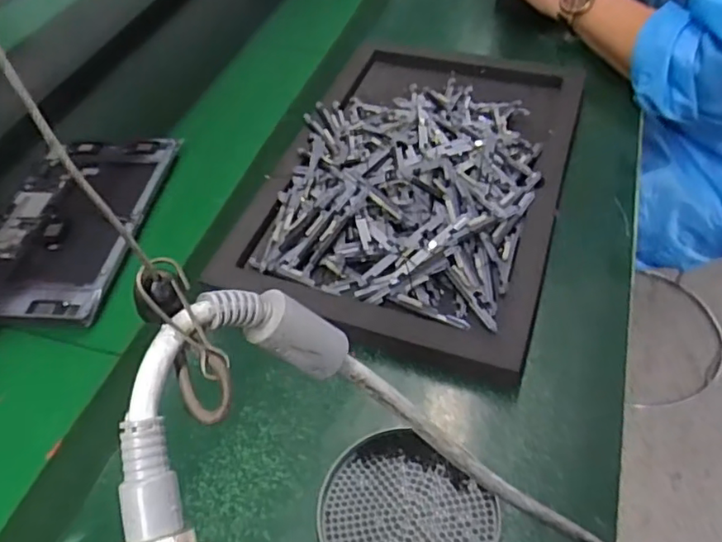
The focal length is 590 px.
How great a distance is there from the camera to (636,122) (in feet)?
2.098

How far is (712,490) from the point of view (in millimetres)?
1056

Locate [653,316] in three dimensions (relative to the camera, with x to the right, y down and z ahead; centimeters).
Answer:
(64.8, 10.1, 131.4)

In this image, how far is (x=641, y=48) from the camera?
63.2 cm

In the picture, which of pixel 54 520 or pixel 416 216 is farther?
pixel 416 216

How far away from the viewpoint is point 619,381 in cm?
44.9

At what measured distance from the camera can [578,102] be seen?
63.3 cm

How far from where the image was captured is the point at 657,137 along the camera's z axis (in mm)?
755

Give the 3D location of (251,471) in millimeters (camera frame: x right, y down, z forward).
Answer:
(-78, 143, 424)

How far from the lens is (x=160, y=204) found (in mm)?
618

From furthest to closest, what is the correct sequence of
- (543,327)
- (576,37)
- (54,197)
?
1. (576,37)
2. (54,197)
3. (543,327)

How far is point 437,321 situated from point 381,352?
5.2 centimetres

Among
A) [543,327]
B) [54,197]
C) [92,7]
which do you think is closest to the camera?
[543,327]

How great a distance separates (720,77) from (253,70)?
539 mm

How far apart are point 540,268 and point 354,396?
0.620 feet

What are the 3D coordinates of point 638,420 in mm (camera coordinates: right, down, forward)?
(527, 283, 1127)

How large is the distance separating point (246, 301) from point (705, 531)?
3.735ft

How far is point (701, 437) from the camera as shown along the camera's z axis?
109.3cm

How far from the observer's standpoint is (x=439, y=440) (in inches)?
10.10

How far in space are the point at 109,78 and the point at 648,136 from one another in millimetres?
723

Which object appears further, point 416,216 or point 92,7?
point 92,7

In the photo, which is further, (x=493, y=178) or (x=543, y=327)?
(x=493, y=178)

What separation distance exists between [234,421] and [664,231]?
0.606 metres
